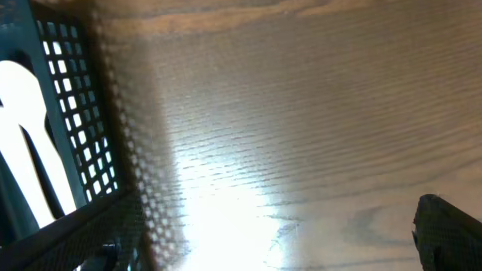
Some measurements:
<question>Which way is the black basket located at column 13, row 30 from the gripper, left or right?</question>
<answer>left</answer>
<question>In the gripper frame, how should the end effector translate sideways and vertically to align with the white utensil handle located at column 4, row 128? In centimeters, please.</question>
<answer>left 21.6 centimeters / down 5.6 centimeters</answer>
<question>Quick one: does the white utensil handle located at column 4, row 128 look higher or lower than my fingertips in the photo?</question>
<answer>higher</answer>
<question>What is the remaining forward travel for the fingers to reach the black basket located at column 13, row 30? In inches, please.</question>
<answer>6.9 inches</answer>
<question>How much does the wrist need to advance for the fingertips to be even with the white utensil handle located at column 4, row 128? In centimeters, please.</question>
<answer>14.7 centimeters</answer>
